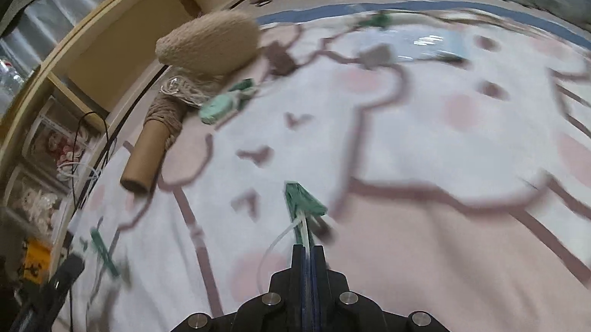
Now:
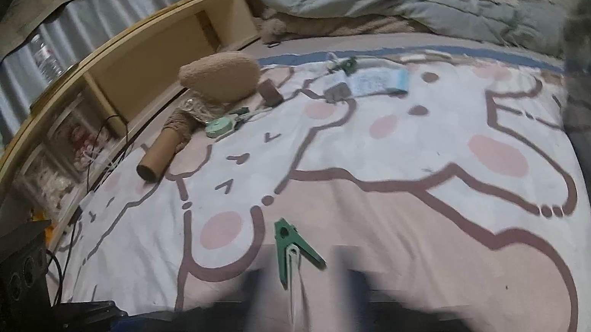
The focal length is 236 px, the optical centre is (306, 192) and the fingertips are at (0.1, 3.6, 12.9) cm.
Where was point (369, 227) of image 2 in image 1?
[492, 284]
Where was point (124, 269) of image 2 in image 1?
[136, 325]
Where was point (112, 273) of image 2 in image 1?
[124, 329]
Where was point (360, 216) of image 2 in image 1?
[479, 267]
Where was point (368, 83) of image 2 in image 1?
[414, 44]
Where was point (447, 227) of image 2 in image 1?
[562, 272]
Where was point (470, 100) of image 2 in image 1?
[537, 81]
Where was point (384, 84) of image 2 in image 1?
[436, 47]
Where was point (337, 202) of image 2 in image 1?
[442, 246]
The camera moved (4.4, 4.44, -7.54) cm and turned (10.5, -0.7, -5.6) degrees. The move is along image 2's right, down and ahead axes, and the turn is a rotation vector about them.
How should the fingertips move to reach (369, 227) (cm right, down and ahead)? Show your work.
Same point in image 1: (492, 284)
Lens distortion: too large to triangulate
Depth by eye ≈ 15.5 cm
Right of the camera ≈ 4.3 cm
Down from the camera ≈ 2.4 cm
From the fingertips = (right, down, depth) - fingertips = (4.3, 2.4, 15.5) - (0.1, 3.6, 12.9) = (4.2, -1.2, 2.6) cm
Between the fingers? no
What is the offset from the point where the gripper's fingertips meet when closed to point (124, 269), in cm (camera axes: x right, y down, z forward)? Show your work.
Same point in image 1: (136, 325)
Lens distortion: too large to triangulate
Depth by eye ≈ 20.4 cm
Right of the camera ≈ -21.5 cm
Down from the camera ≈ 9.0 cm
From the fingertips = (right, down, depth) - fingertips = (-21.5, 9.0, 20.4) - (0.1, 3.6, 12.9) = (-21.6, 5.4, 7.5) cm
Between the fingers? no
